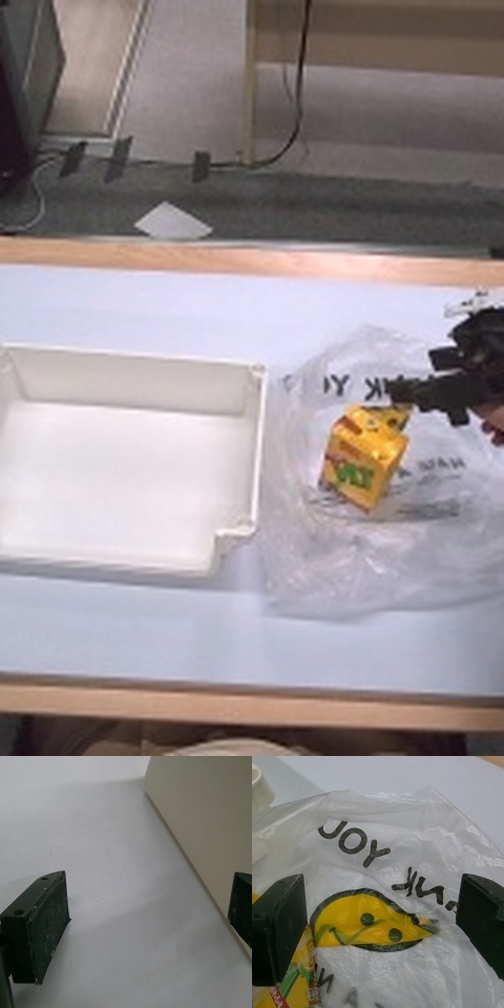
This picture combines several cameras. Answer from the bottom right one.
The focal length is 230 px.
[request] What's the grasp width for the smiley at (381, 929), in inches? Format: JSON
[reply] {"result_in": 2.0}
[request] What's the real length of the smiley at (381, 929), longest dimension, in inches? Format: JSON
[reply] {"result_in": 4.1}
